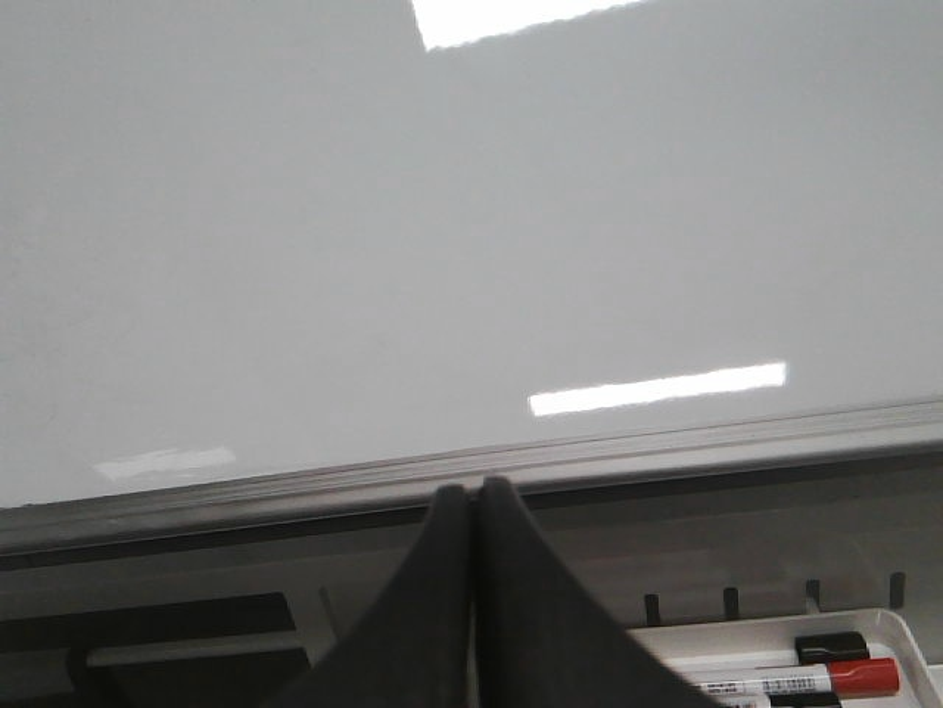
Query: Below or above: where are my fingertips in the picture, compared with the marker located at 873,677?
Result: above
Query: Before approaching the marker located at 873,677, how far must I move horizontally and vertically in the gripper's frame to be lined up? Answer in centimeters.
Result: 18.9 right and 20.1 down
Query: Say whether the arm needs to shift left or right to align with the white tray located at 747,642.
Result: right
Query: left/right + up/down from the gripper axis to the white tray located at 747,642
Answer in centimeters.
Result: 14.1 right and 20.6 down
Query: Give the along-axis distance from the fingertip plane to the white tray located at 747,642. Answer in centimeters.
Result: 19.5
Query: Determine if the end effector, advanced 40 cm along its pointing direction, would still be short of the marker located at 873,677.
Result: no
